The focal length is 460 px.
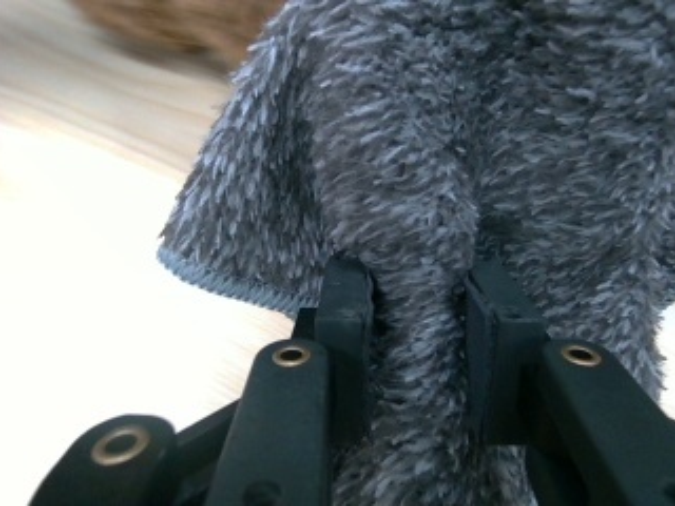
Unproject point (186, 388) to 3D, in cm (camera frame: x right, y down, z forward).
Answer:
(-5.4, 4.9, 16.8)

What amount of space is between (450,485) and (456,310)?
3.3 centimetres

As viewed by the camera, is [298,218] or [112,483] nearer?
[112,483]

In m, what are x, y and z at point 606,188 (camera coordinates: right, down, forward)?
(0.053, -0.013, 0.087)

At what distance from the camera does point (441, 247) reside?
0.285ft

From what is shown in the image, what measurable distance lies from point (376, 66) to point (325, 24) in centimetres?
1.2

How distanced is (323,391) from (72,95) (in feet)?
0.744

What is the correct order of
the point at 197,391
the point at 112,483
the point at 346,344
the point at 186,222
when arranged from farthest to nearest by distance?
the point at 197,391
the point at 186,222
the point at 346,344
the point at 112,483

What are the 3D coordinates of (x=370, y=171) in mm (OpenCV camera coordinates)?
(6, -15, 86)

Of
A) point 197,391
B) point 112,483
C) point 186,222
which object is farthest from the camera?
point 197,391

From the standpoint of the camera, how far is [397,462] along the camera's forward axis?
3.35 inches

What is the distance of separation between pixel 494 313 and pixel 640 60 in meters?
0.052

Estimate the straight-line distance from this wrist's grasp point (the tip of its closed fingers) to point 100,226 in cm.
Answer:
14.4

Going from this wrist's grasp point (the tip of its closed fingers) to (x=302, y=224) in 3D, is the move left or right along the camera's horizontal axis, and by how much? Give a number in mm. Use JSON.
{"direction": "left", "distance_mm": 24}

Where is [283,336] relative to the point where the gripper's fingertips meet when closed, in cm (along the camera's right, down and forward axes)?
(-3.6, 2.5, 6.1)

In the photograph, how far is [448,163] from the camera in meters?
0.087

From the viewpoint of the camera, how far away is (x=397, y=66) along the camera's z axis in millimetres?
83

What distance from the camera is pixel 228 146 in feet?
0.302

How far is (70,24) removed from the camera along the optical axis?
0.247 metres

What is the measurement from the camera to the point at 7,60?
0.785 ft

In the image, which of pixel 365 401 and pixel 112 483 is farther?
pixel 365 401

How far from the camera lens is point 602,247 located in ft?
0.295

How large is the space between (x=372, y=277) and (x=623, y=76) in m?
0.059

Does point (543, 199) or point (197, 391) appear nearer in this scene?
point (543, 199)

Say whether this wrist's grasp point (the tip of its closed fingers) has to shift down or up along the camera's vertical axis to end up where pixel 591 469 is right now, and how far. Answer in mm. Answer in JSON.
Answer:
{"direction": "down", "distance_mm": 18}

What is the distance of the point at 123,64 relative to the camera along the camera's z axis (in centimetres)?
23.3
